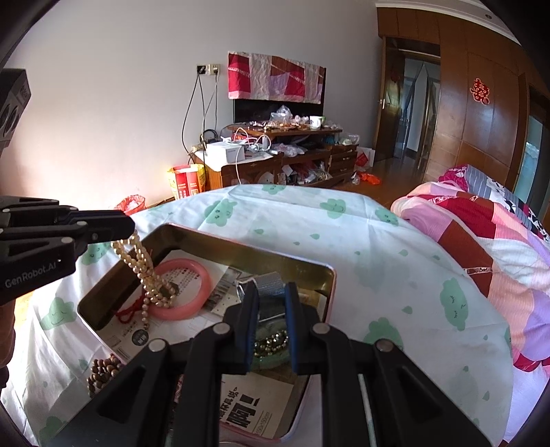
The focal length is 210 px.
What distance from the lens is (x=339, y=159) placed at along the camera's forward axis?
1720 millimetres

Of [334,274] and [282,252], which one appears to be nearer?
[334,274]

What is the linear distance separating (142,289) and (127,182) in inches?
53.59

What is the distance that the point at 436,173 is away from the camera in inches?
81.39

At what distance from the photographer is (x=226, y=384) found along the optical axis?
12.9 cm

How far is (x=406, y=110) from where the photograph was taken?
9.419ft

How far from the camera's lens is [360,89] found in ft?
6.34

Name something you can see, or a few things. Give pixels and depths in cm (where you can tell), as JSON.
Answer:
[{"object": "red cord tassel", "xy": [135, 307]}, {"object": "silver mesh watch band", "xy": [272, 285]}, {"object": "pink round bangle", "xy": [203, 275]}, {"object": "bed", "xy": [488, 234]}, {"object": "cluttered wooden cabinet", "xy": [285, 162], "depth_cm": 137.7}]

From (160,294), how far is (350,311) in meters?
0.18

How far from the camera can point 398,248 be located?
0.25 metres

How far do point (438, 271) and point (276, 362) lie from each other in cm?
23.4

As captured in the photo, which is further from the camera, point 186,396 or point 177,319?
point 177,319

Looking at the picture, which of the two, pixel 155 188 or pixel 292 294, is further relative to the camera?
pixel 155 188

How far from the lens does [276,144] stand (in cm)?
134.7

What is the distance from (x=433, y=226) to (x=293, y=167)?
4.166 ft

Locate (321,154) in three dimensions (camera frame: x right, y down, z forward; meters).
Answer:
(0.422, -0.633, 1.555)

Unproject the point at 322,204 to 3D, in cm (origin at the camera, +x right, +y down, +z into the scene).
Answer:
(8.9, -4.9, 33.8)

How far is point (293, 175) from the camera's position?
61.35 inches
